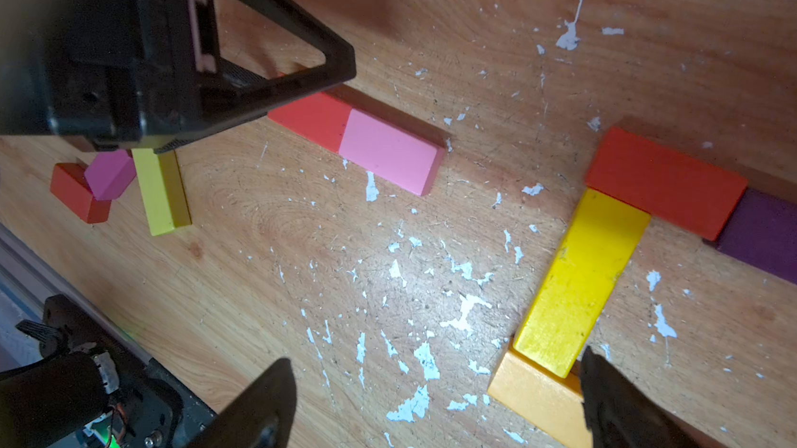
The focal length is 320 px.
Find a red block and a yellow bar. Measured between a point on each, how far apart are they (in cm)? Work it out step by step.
Red block: at (684, 191), depth: about 14.5 cm
Yellow bar: at (602, 239), depth: about 15.7 cm
Difference in the image plane: about 3.8 cm
Depth difference = 15.7 - 14.5 = 1.2 cm
Distance = sqrt(difference in the image plane^2 + depth difference^2) = sqrt(3.8^2 + 1.2^2) = 4.0 cm
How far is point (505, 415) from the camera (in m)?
0.194
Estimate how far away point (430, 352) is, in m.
0.206
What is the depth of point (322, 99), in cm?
20.1
